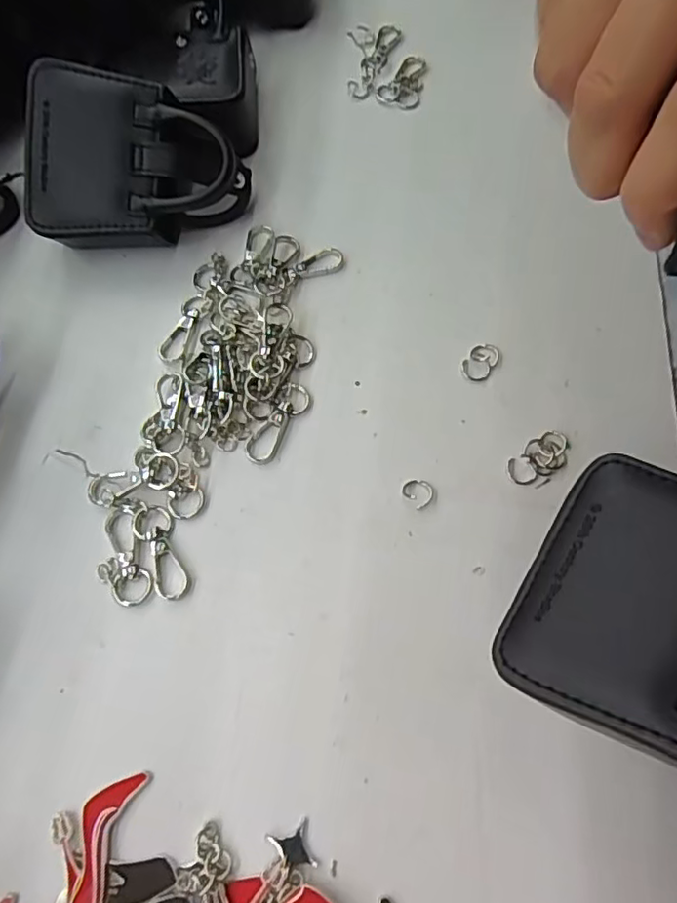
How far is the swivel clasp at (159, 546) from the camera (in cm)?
24.1
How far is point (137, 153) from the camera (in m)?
0.266
